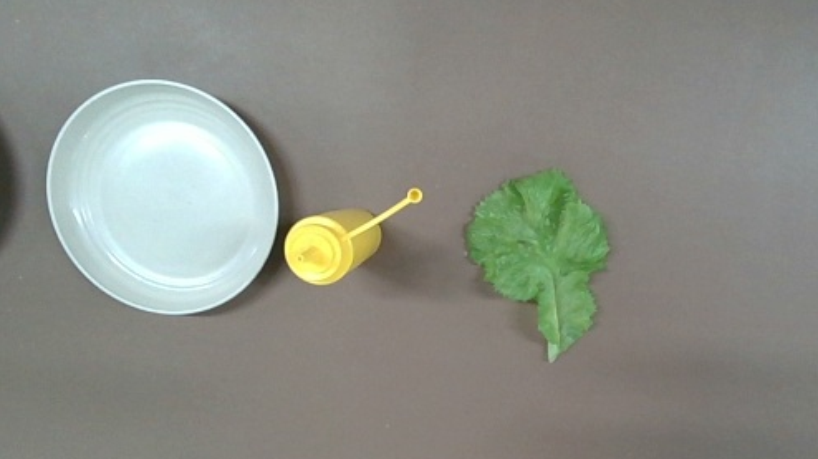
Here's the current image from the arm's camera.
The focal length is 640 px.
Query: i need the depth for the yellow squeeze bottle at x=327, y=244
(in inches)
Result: 17 in.
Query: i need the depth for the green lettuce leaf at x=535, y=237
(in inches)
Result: 22 in.
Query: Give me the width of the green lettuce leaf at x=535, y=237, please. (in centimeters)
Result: 11 cm.
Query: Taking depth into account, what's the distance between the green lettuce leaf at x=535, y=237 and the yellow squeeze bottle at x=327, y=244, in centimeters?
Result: 21 cm.
